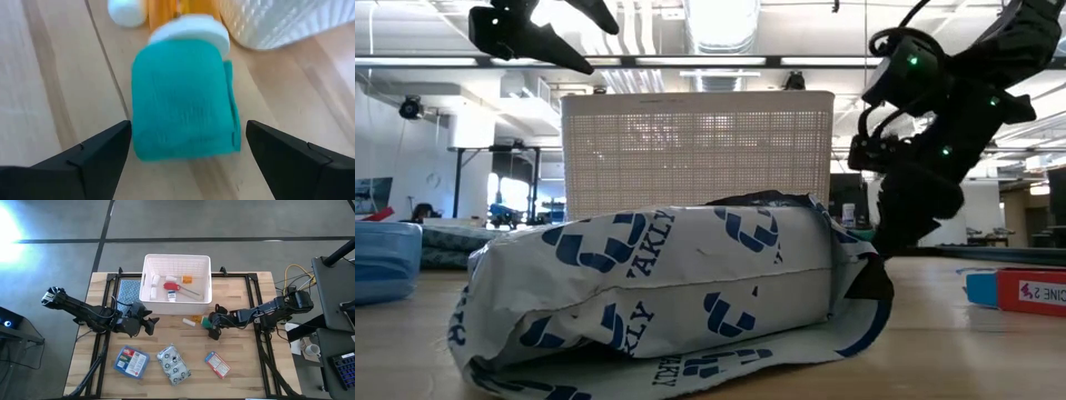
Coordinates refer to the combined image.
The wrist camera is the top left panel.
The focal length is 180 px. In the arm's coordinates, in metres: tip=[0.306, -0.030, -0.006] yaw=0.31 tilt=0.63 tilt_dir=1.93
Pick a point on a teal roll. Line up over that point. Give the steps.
Teal roll: pixel (183, 108)
Where the gripper would land: (194, 130)
Gap right in the picture ~ -0.006 m
Gap up in the picture ~ 0.006 m
Picture right, in the arm's axes = (cos(yaw), sin(yaw)) = (cos(0.31), sin(0.31)) = (0.952, 0.305)
Picture up, in the arm's axes = (-sin(yaw), cos(yaw)) = (-0.305, 0.952)
Move = gap right * picture right + gap up * picture up = -0.006 * (0.952, 0.305) + 0.006 * (-0.305, 0.952) = (-0.008, 0.004) m
New position = tip + move = (0.306, -0.030) + (-0.008, 0.004) = (0.298, -0.026) m
Distance to move = sqrt((-0.008)**2 + 0.004**2) = 0.009 m
Lined up before the move (within 0.02 m)? 0.009 < 0.02, so yes
